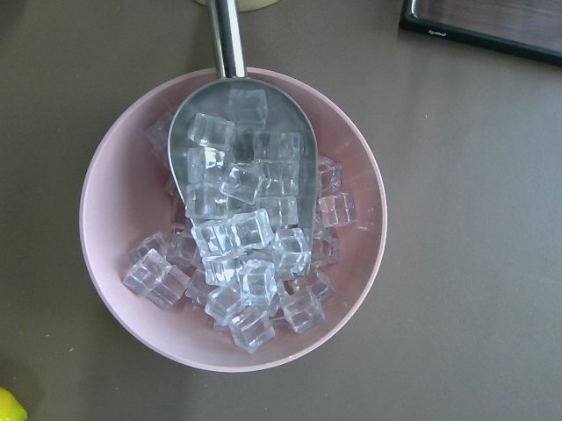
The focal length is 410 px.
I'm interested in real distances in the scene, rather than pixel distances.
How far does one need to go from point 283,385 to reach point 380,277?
0.132 metres

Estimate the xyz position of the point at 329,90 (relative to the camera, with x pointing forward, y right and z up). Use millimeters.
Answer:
(370, 44, 108)

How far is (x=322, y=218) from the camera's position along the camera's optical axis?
0.318 meters

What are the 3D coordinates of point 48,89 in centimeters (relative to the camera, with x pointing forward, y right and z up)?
(35.6, -20.5, 10.5)

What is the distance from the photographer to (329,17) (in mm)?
370

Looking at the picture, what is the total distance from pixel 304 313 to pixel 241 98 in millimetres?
156

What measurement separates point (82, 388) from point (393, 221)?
316mm

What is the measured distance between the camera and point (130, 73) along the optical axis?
36.0 centimetres

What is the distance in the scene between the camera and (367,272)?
278 mm

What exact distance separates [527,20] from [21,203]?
486 mm

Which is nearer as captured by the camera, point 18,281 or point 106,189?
point 106,189

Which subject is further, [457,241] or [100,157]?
[457,241]

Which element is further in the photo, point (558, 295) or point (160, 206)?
point (558, 295)

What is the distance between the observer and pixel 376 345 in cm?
37.2

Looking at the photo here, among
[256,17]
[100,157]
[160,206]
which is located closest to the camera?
[100,157]

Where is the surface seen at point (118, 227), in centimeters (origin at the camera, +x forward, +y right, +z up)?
(29.8, -11.9, -1.4)

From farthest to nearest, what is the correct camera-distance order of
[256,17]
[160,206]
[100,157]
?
[256,17] > [160,206] > [100,157]

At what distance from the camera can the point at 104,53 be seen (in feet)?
1.178

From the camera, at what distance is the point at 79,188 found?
0.358 m

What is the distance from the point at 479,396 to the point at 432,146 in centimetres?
23.8

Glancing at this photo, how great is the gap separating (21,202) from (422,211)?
1.179 feet

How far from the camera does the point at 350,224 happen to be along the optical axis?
1.038 ft

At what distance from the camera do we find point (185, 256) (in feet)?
1.003
